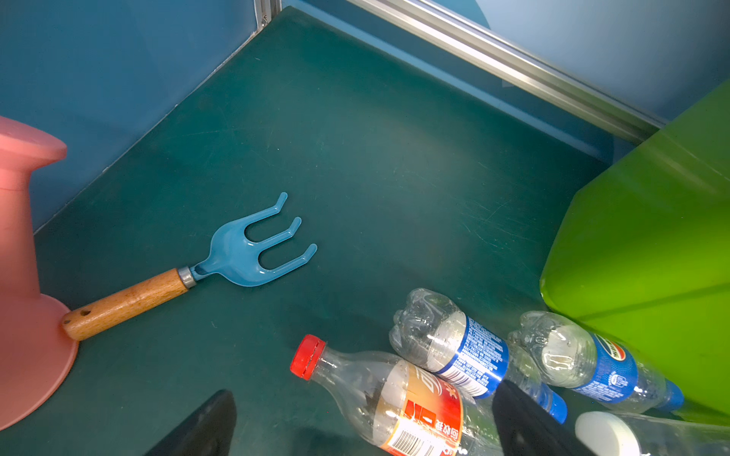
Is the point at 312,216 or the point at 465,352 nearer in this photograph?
the point at 465,352

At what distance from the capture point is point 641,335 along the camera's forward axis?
9.34 inches

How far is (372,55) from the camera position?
0.41m

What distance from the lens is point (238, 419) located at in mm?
206

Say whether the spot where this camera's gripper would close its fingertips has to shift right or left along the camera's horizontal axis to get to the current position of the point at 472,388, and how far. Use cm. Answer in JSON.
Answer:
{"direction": "right", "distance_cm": 9.2}

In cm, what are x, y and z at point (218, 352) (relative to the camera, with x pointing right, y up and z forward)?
(-12.2, -8.2, 22.0)

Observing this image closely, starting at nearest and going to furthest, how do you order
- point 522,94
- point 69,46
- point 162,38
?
point 69,46
point 162,38
point 522,94

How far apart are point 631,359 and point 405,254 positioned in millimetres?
221

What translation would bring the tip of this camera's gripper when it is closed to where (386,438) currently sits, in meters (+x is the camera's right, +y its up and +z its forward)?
(0.019, -0.069, 0.081)

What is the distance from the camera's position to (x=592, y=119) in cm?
35.1

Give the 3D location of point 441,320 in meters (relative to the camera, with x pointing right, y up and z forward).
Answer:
(0.065, -0.054, 0.207)

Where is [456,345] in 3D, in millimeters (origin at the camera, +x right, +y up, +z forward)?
(76, -72, 204)

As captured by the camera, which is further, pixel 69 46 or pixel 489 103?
pixel 489 103

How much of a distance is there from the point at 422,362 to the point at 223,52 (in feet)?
1.60

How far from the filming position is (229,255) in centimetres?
24.3

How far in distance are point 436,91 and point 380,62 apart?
10.0cm

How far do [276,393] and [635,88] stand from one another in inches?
22.10

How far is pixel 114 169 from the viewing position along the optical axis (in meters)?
0.26

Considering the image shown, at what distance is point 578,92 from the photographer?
341 mm

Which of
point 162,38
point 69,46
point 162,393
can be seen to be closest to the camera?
point 162,393

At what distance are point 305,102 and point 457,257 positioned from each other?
0.28 metres

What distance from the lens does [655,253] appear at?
208 millimetres

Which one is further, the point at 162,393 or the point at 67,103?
the point at 67,103

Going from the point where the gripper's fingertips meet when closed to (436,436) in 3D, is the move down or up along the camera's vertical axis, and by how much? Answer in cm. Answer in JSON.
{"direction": "down", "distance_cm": 6.7}

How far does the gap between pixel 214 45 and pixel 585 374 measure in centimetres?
57.7

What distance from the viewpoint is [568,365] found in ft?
0.72

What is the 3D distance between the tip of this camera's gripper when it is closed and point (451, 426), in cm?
12.2
